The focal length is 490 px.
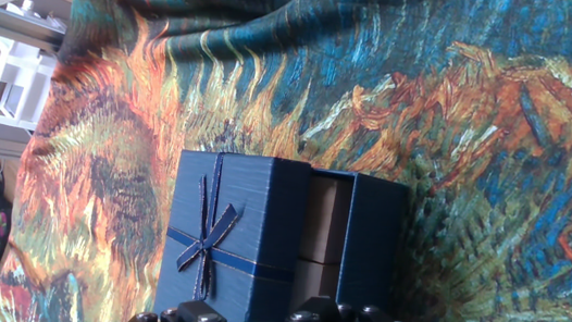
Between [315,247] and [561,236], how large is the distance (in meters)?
0.15

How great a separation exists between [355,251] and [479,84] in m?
0.15

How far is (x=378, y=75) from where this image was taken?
400mm

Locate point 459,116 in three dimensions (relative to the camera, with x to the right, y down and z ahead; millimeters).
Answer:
(123, -31, 356)

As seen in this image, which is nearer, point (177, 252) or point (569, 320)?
point (569, 320)

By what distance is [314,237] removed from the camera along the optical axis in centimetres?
34.4

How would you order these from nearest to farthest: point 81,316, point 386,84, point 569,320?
point 569,320 → point 386,84 → point 81,316

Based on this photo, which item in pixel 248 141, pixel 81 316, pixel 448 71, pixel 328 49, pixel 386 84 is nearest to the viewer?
pixel 448 71

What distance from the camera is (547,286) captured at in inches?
12.06

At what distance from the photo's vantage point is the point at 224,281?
0.35 metres

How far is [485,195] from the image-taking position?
336 mm

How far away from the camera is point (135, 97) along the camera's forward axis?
0.61 meters

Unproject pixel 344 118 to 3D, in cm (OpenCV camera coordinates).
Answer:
(4.9, -3.6, 41.5)

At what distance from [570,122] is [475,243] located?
0.312 feet

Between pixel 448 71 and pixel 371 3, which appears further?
pixel 371 3

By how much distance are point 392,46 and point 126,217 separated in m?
0.37

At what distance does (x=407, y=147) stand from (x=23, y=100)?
61.94 inches

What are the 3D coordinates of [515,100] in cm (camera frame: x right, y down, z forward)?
(15.2, -4.0, 33.5)

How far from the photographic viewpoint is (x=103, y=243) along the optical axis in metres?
0.61

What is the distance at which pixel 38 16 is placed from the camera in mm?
1748

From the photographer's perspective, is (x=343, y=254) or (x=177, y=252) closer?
(x=343, y=254)

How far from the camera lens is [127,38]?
62.5 cm

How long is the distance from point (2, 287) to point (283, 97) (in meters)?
0.58
